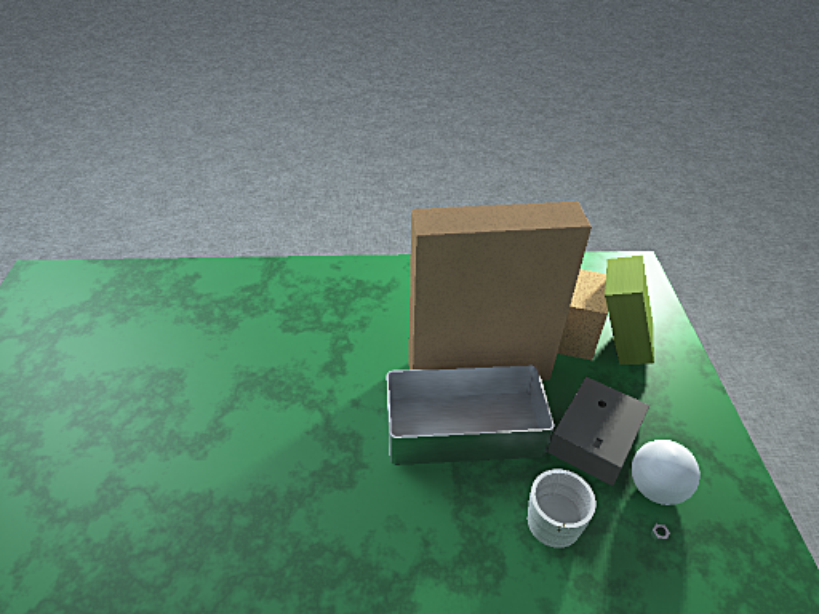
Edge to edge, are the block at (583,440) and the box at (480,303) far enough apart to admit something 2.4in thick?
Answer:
no
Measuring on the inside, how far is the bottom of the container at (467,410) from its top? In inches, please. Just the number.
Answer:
1.7
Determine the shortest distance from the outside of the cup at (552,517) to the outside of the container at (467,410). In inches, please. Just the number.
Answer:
1.5
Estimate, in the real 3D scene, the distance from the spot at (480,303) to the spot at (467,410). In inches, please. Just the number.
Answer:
5.0
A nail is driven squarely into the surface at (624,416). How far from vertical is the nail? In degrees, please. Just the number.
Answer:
0
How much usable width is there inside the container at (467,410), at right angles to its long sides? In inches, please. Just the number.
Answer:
3.0
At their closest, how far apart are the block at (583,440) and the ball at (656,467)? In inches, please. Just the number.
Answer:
0.2
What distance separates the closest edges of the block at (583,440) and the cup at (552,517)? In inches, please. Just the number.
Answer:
1.5
